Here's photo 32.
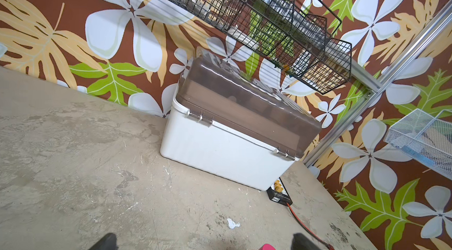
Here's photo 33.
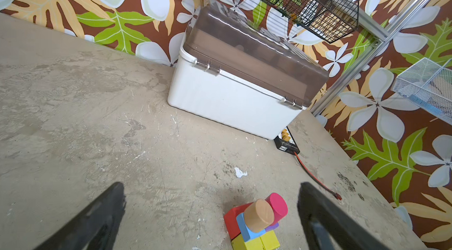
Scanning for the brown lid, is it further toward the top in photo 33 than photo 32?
yes
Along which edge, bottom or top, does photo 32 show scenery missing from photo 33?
top
